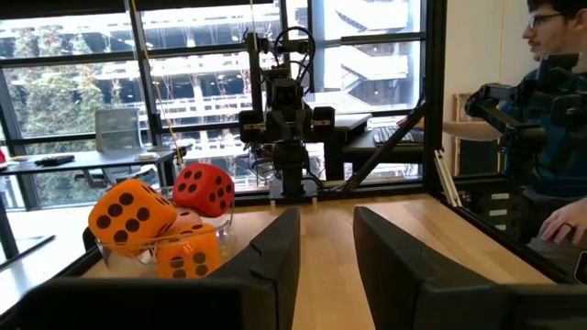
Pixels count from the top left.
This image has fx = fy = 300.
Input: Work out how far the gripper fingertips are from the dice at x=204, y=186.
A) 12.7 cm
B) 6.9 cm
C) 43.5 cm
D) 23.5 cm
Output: C)
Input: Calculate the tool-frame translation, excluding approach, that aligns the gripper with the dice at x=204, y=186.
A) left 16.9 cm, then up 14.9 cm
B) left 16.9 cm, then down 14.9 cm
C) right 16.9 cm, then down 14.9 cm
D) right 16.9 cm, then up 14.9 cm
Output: B)
